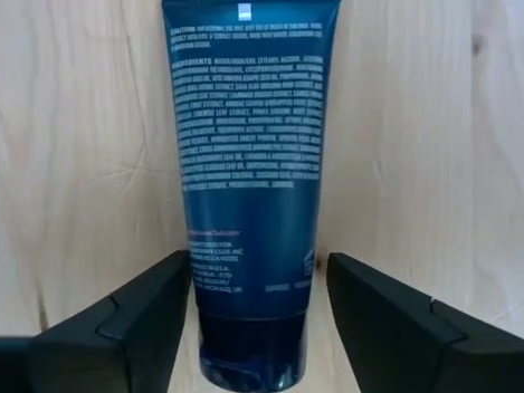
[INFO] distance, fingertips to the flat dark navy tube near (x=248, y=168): 4 centimeters
